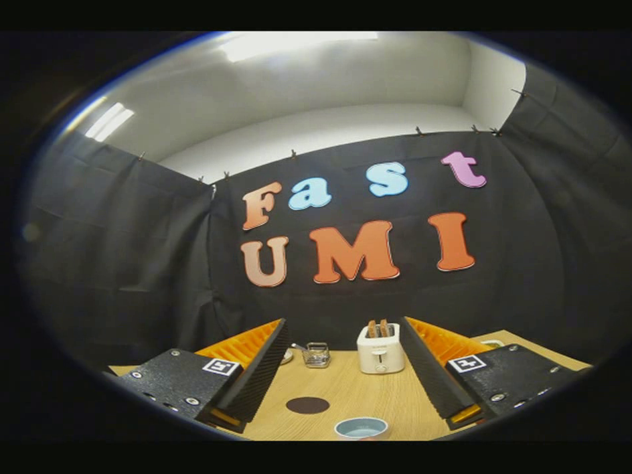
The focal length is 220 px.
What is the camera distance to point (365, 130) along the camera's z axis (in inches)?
53.16

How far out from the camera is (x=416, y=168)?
901 millimetres

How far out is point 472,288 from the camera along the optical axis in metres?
0.70

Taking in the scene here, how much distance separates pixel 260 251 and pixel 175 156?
6.772 feet

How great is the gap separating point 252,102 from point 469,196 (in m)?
1.86

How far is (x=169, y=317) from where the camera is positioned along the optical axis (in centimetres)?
107.6

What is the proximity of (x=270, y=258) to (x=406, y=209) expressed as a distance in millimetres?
781

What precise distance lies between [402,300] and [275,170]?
1.15m

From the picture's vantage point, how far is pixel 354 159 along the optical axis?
1.07 m

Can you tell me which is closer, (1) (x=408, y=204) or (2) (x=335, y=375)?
(2) (x=335, y=375)

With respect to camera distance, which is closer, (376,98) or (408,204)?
(408,204)

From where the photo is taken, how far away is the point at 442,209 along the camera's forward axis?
0.81 m

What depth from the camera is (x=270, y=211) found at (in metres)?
1.29

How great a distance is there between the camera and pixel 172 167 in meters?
2.06

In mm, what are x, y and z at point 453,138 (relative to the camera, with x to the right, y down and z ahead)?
(673, -586, 836)

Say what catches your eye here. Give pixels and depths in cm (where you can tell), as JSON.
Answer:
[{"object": "small clear glass container", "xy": [317, 355]}, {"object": "pale wooden desk", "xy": [364, 397], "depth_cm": 41.1}]

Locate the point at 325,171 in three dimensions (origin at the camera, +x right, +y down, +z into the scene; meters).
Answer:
(0.044, -0.411, 1.153)

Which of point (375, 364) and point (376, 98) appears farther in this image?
point (376, 98)
